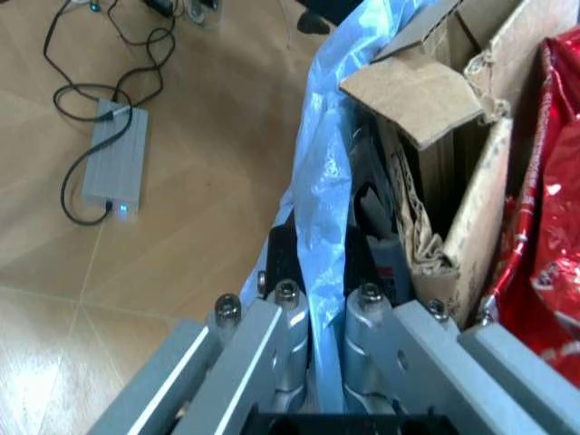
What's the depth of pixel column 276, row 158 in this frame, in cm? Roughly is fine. Depth: 110 centimetres.
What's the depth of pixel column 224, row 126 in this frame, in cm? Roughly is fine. Depth: 105 centimetres.
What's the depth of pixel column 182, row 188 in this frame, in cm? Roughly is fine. Depth: 90 centimetres.
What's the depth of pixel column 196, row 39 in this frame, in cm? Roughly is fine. Depth: 114 centimetres.
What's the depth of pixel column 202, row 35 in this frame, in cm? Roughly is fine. Depth: 116 centimetres.
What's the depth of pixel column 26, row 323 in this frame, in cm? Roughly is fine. Depth: 63 centimetres.
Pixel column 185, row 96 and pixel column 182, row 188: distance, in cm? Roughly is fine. Best guess: 28 centimetres.
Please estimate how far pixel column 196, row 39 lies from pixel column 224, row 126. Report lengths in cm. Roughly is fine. Estimated: 32 centimetres.
